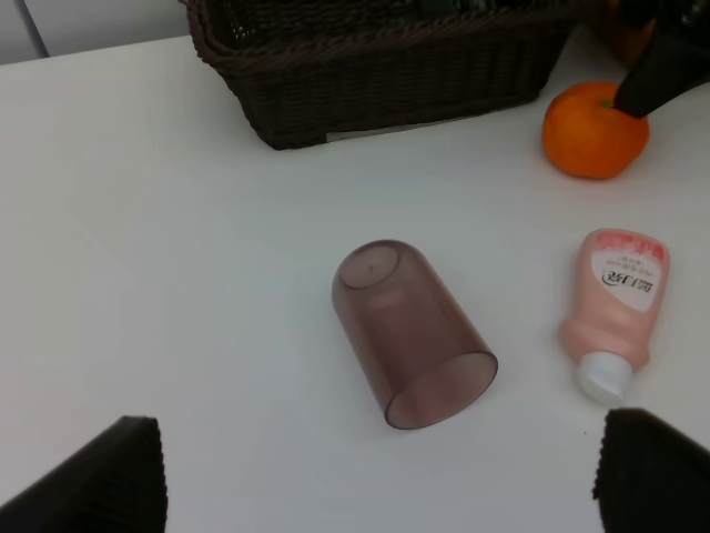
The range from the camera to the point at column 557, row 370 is 37.8 cm.
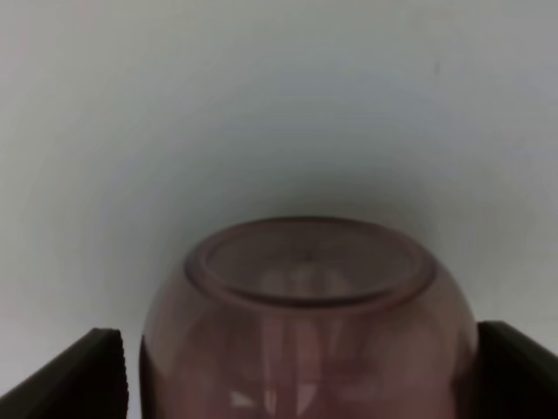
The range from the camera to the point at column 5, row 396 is 8.8 cm.
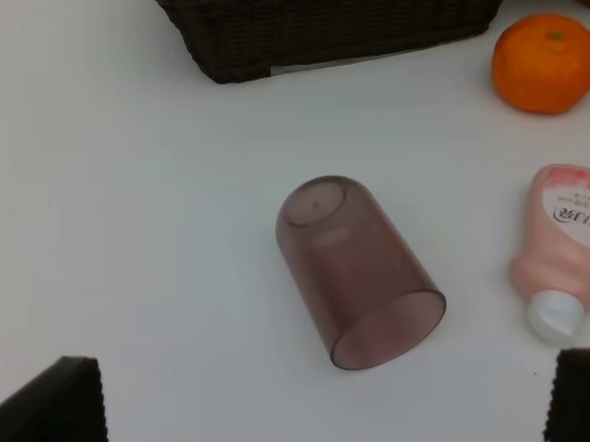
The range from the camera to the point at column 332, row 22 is 46.8 cm.
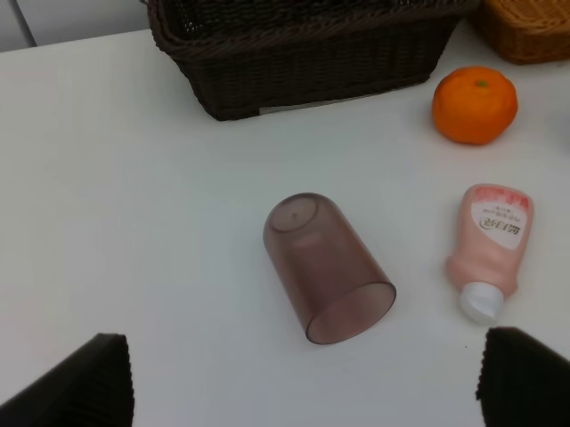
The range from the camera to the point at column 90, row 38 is 59.2 cm.
